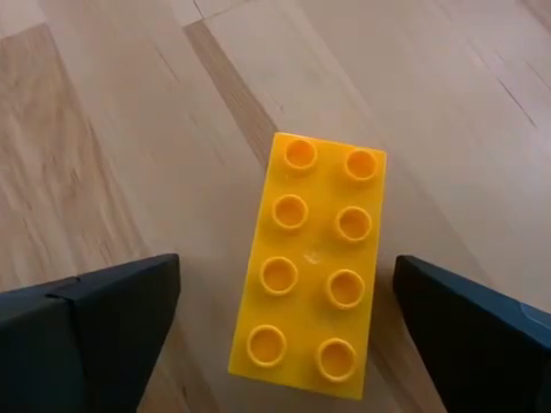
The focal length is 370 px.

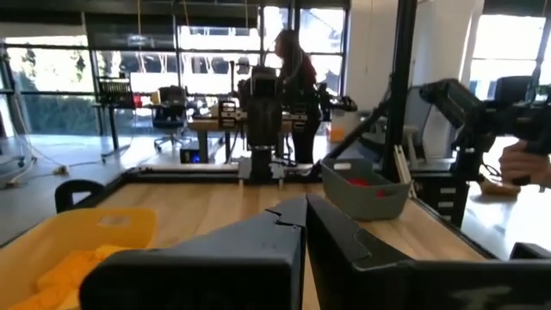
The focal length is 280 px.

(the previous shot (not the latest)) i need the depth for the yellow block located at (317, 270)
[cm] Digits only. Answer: 8.3
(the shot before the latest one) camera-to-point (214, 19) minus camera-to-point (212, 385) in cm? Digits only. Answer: 3.6
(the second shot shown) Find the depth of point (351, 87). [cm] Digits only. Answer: 476.9
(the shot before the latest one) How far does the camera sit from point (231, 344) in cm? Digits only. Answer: 10.2
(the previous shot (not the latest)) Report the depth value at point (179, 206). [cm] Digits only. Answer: 11.3
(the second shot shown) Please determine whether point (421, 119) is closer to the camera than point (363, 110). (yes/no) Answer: yes
